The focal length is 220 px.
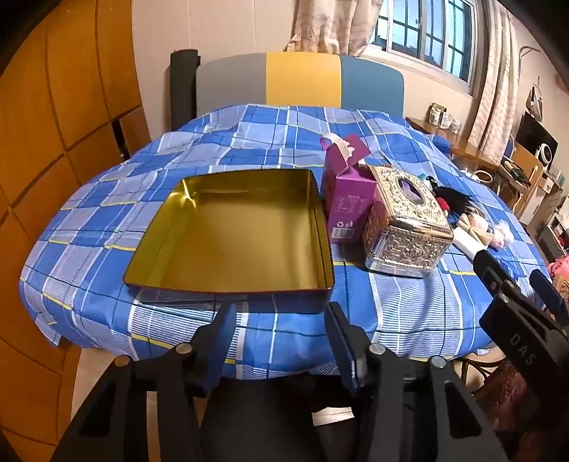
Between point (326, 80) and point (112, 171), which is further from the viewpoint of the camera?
point (326, 80)

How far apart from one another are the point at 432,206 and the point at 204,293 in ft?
1.009

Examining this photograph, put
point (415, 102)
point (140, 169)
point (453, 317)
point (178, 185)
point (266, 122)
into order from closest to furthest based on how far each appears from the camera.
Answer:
1. point (453, 317)
2. point (178, 185)
3. point (140, 169)
4. point (266, 122)
5. point (415, 102)

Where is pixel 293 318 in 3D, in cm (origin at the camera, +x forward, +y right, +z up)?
(24.8, 1.6, -8.4)

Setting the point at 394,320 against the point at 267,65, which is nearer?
the point at 394,320

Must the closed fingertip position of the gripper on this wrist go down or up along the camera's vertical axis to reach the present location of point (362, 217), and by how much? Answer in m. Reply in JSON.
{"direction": "up", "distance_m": 0.077}

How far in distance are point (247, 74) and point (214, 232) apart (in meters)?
0.966

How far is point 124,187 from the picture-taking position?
50.9cm

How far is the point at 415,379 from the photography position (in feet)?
0.197

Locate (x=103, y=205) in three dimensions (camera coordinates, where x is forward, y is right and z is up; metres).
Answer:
(0.462, -0.497, 0.120)

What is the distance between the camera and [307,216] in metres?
0.375

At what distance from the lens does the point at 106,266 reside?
0.308 meters

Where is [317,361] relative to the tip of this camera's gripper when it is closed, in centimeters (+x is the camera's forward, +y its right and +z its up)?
(8.9, 4.3, -9.3)

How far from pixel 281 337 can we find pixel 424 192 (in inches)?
11.18

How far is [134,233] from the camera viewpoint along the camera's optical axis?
0.369 m

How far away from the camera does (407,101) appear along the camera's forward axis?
104.8cm

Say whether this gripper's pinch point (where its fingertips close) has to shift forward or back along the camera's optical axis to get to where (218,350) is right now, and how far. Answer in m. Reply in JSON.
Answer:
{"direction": "back", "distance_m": 0.048}

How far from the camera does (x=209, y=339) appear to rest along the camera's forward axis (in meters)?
0.081

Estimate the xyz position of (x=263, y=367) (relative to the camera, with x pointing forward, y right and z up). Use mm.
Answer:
(220, -18, -134)

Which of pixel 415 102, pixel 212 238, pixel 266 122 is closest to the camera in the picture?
pixel 212 238

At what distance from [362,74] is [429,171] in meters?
0.686

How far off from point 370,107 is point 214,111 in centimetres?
77.0

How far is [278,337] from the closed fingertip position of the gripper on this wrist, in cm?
12.4

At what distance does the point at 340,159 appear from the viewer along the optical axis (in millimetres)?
251

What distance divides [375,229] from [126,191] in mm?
616

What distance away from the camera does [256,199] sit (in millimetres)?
411

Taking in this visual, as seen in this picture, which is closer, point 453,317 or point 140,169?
point 453,317
